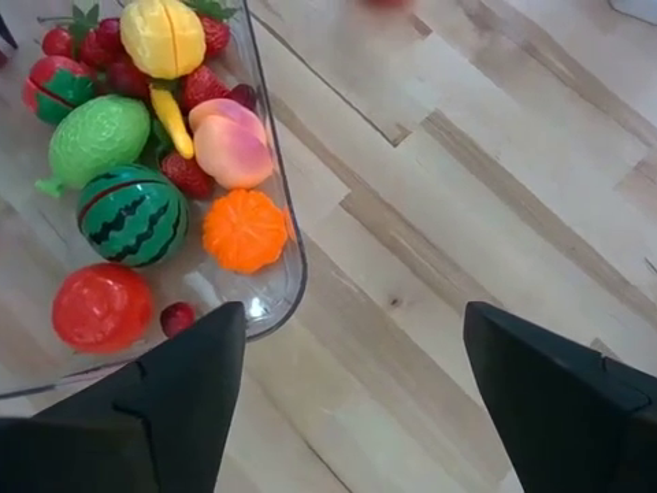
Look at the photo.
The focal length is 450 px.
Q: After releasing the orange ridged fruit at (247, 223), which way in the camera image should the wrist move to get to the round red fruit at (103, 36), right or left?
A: left
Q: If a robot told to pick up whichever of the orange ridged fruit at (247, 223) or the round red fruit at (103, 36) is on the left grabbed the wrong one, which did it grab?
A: the orange ridged fruit
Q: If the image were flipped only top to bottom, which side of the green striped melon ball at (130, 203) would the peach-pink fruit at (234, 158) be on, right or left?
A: right
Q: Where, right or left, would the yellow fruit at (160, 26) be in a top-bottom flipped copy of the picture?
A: left
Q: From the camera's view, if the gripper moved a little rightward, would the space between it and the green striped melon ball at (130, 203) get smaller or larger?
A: larger
